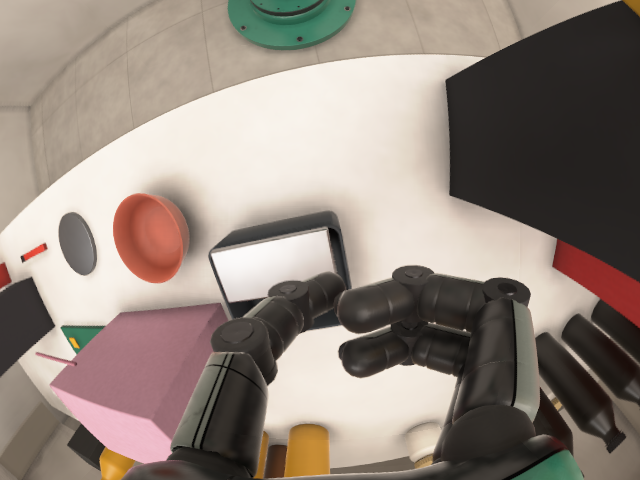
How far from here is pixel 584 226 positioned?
8.2 cm

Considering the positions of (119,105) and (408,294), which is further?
(119,105)

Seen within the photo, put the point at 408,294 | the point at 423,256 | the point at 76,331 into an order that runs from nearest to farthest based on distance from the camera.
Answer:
the point at 408,294
the point at 423,256
the point at 76,331

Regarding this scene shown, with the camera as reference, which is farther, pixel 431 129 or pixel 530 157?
pixel 431 129

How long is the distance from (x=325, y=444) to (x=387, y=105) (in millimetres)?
505

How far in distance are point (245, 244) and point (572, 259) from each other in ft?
1.375

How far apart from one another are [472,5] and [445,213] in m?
1.330

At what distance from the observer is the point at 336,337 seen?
310mm

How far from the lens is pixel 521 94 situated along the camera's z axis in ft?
0.370

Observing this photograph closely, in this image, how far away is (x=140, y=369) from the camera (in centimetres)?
18.1

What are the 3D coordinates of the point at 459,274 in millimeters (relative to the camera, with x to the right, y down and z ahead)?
(173, 43, 282)

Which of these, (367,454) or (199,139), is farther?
(367,454)

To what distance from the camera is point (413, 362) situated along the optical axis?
8.9 cm

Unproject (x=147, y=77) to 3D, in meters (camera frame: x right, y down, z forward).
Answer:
(-0.806, -0.760, 0.827)

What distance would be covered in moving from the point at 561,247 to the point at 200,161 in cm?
49.4

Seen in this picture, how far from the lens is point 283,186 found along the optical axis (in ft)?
0.827

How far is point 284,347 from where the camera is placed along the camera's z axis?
0.294ft

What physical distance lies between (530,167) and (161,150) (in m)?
0.342

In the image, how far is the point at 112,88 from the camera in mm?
825

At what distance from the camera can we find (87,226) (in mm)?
263

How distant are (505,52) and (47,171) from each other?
2115 millimetres

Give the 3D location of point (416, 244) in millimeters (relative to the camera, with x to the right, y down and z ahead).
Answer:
(108, 5, 270)

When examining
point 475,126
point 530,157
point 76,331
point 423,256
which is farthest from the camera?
point 76,331
